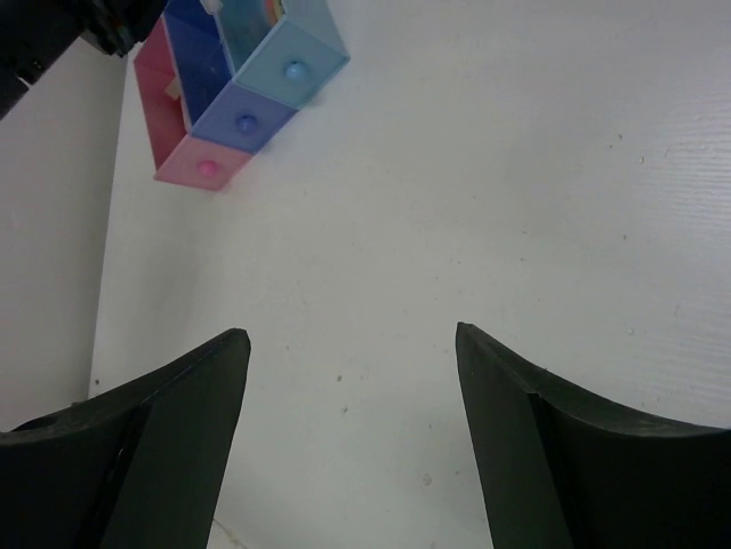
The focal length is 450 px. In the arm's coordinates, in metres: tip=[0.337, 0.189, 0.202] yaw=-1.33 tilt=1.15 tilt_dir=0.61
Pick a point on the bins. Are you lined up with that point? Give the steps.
Bins: at (247, 114)
Where the gripper would land if it went straight down: (538, 338)
Error right in the picture ≈ -0.235 m
Error up in the picture ≈ 0.211 m
Picture right, in the arm's axes = (cos(yaw), sin(yaw)) = (cos(-1.33), sin(-1.33)) = (0.238, -0.971)
Picture up, in the arm's axes = (-sin(yaw), cos(yaw)) = (0.971, 0.238)
Move = error right · picture right + error up · picture up = -0.235 · (0.238, -0.971) + 0.211 · (0.971, 0.238) = (0.149, 0.278) m
New position = tip + move = (0.337, 0.189) + (0.149, 0.278) = (0.486, 0.467) m
Distance to move = √(0.149² + 0.278²) = 0.315 m
Lined up (within 0.02 m)? 0.315 ≥ 0.02, so no
